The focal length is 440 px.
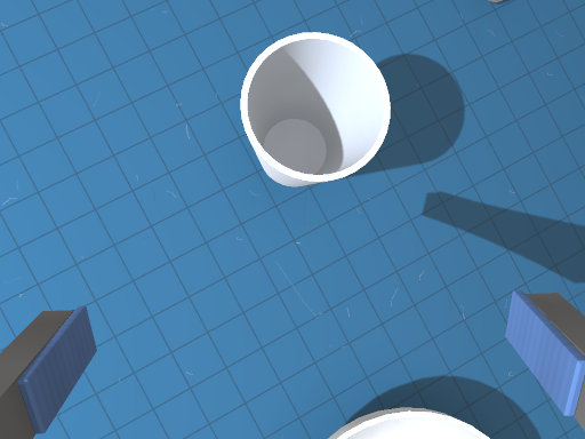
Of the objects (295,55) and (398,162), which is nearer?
(295,55)

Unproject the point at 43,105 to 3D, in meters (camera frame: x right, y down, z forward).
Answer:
(-0.157, -0.072, 0.276)

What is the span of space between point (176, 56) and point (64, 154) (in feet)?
0.312

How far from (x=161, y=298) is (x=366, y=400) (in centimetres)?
14.8

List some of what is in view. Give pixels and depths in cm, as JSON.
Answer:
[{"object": "cup", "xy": [314, 109], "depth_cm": 26.8}]

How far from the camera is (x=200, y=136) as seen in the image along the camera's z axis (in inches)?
11.22

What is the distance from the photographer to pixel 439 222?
0.978ft

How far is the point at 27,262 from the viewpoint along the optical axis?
270mm

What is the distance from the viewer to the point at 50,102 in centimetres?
27.6

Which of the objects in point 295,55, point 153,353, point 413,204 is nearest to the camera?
point 295,55

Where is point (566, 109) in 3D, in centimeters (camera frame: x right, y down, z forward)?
(19.6, -7.9, 31.2)

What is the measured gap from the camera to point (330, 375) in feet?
0.934

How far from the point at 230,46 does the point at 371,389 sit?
0.245 m

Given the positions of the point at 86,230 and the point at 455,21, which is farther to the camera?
the point at 455,21

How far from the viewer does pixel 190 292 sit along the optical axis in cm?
27.9

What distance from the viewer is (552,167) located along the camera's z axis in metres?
0.309

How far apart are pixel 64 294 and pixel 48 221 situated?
0.047m

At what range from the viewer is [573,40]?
316mm
